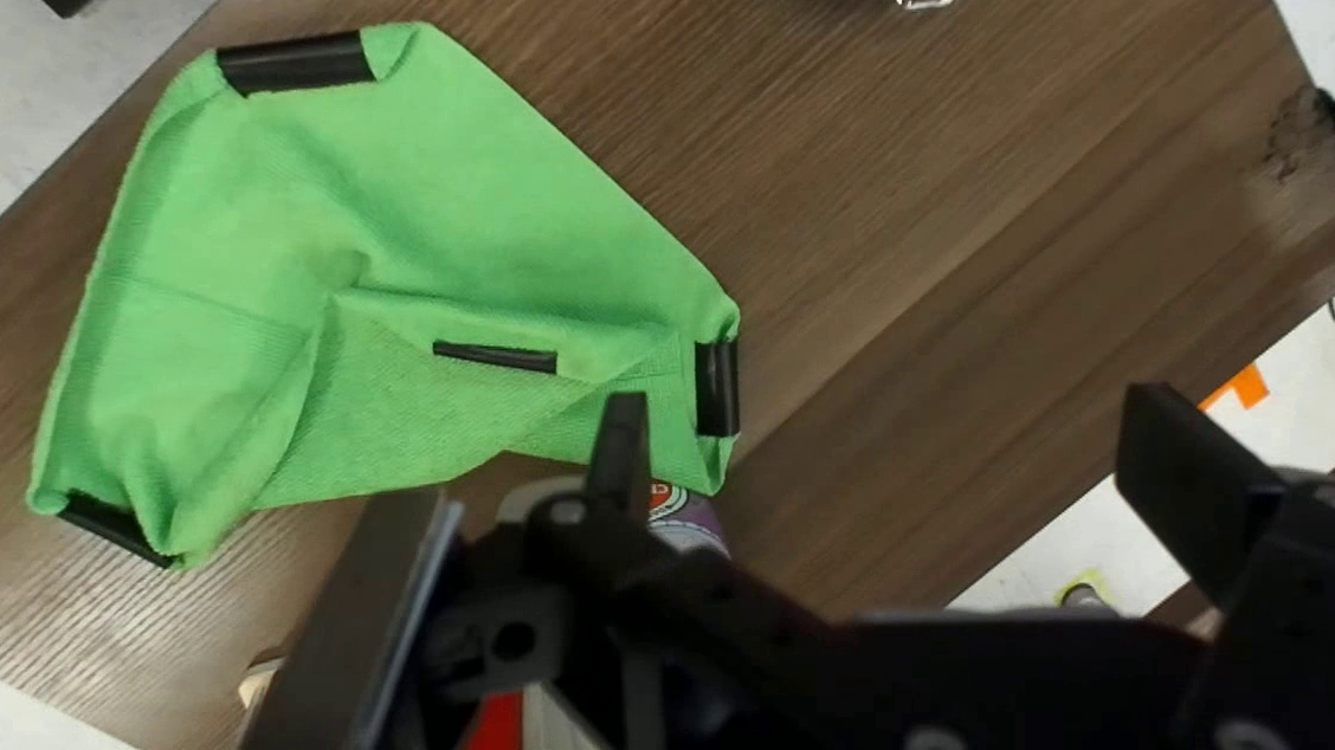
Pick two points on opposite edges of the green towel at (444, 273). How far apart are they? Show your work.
Real size ~ 23.4 cm
Edges: (73, 325), (676, 241)
Size in pixels = sqrt((676 - 73)**2 + (325 - 241)**2) = 609 px
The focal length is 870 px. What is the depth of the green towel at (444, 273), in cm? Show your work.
Distance = focal length * real size / size in pixels = 870 * 23.4 / 609 = 33.4 cm
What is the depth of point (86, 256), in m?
0.33
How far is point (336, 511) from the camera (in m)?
0.39
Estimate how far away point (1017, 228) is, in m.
0.40
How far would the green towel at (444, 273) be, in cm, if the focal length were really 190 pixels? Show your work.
Distance = focal length * real size / size in pixels = 190 * 23.4 / 609 = 7.3 cm
